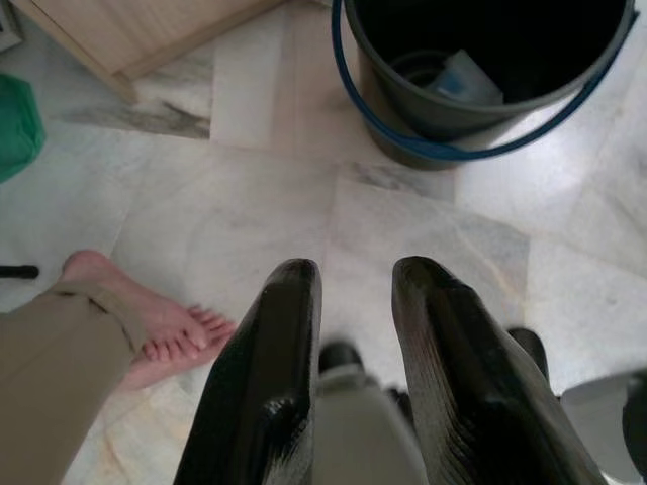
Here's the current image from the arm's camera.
<question>So how far away from us is pixel column 145, row 111 in this picture?</question>
<answer>about 72 cm</answer>
<question>Would pixel column 232, row 216 be farther from the viewpoint than pixel column 533, row 139? Reply YES or NO.</question>
<answer>YES</answer>
<question>So is pixel column 355, row 229 further from the camera than 30 cm, would you say? Reply YES or NO.</question>
<answer>YES</answer>
<question>Looking at this photo, would you say pixel column 584, row 187 is nearer to the camera than pixel column 371, row 53? Reply YES or NO.</question>
<answer>NO</answer>
<question>How far does pixel column 145, row 111 sit from pixel column 599, row 371?</question>
<answer>about 85 cm</answer>
<question>In this picture, how far from the camera is pixel column 599, row 371?</question>
<answer>about 62 cm</answer>
<question>Judging from the image, how far is pixel column 371, row 53 from pixel column 533, row 139?</question>
<answer>about 23 cm</answer>
<question>Not the pixel distance, the real one: how far is pixel column 232, row 216 from pixel column 355, row 229?</question>
<answer>about 21 cm</answer>
